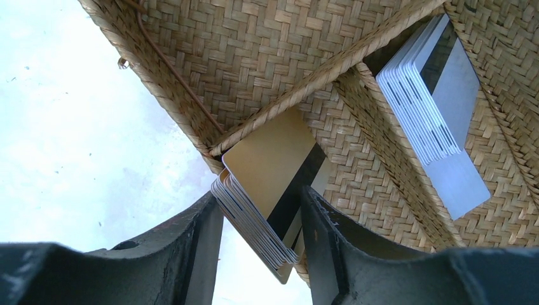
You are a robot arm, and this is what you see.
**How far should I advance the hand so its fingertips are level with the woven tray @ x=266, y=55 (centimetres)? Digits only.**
8.1

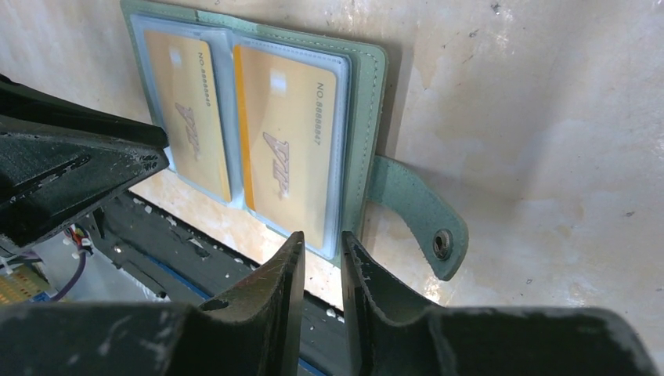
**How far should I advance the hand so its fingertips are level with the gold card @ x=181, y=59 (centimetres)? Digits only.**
7.2

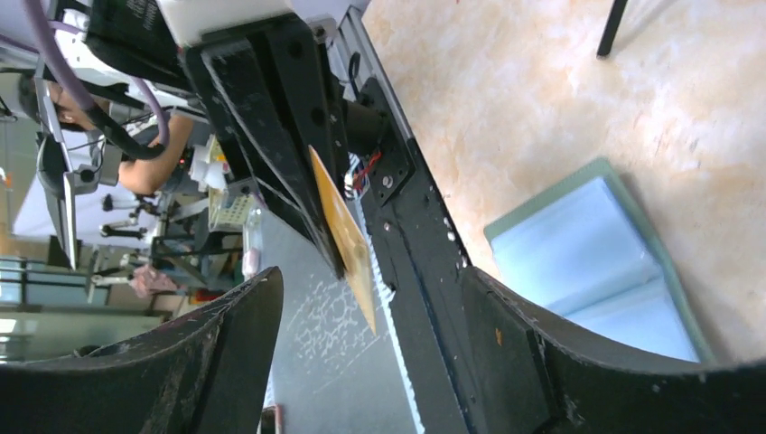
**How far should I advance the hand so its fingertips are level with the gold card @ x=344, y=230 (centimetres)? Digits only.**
2.5

